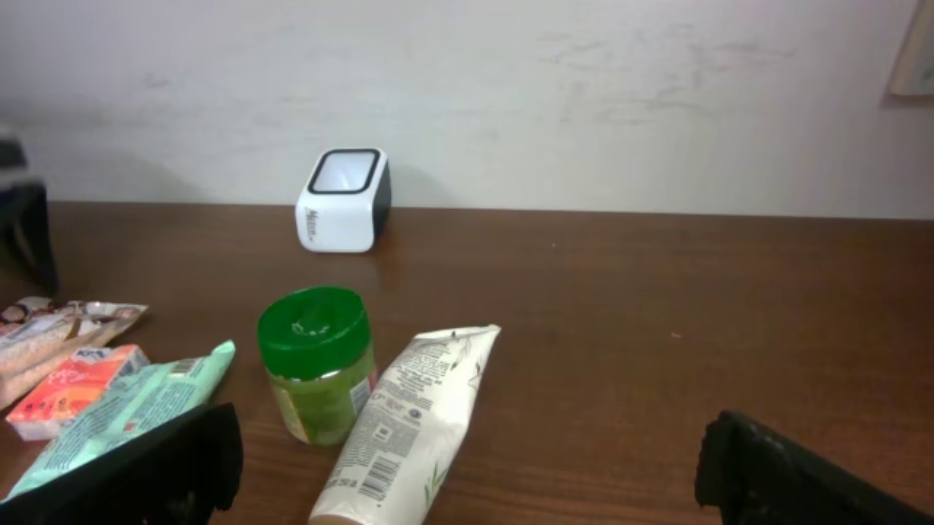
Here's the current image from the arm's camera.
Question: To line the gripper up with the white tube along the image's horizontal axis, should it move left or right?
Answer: Left

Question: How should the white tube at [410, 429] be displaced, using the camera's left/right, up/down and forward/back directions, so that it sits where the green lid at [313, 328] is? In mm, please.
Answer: 58mm to the left, 58mm up, 5mm forward

